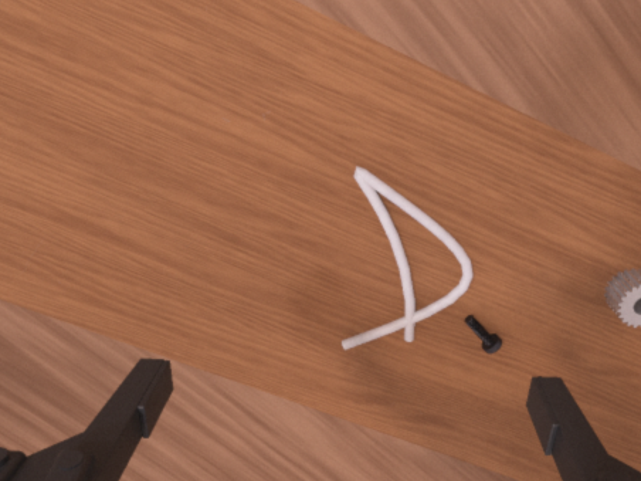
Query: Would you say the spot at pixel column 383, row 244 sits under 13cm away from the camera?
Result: nope
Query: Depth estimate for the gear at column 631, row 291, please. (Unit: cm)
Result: 25.4cm
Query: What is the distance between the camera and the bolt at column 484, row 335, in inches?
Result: 11.0in
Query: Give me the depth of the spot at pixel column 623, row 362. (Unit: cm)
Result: 29.1cm
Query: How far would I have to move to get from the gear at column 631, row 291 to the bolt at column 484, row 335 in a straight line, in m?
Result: 0.078m
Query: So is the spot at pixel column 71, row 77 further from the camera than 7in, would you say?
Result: yep
